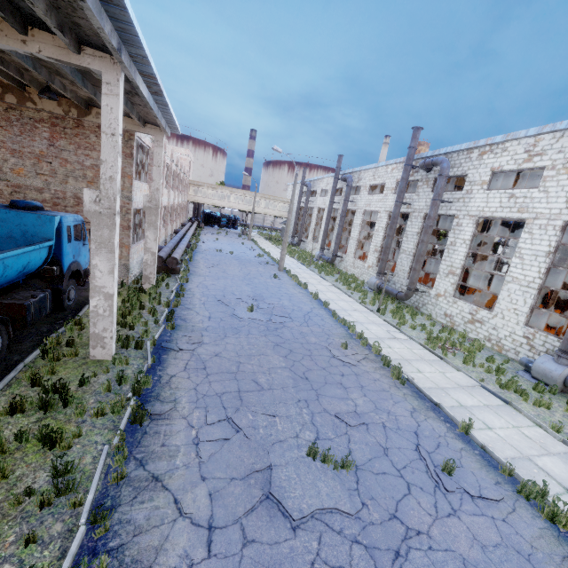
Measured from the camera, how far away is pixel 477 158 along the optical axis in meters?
17.5

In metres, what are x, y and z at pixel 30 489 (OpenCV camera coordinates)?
(-4.10, 3.32, 4.59)

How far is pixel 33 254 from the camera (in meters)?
8.60

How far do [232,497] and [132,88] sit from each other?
443 inches

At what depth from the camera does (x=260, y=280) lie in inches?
850

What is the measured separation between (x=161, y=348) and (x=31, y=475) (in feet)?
16.0

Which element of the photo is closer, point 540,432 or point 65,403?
point 65,403

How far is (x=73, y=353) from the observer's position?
8336 mm

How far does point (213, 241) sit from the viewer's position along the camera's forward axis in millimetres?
37719

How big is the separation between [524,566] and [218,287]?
52.2ft

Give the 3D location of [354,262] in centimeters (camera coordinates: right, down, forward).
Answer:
(755, -233, 3039)

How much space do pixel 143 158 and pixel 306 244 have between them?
31.1 meters

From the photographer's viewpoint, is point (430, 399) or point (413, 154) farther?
point (413, 154)

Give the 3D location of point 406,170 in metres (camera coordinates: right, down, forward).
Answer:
(9.44, -8.75, 21.97)

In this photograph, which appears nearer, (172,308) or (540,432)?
(540,432)

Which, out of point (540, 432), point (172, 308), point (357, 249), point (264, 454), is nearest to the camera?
point (264, 454)

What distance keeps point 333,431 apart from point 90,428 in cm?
557

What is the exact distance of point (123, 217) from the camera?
1449 cm

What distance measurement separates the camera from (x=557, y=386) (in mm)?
11195

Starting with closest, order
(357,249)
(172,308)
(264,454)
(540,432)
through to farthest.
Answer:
1. (264,454)
2. (540,432)
3. (172,308)
4. (357,249)

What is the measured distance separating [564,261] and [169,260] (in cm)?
3531

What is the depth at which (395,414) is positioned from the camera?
8375 millimetres

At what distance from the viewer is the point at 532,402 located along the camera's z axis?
410 inches
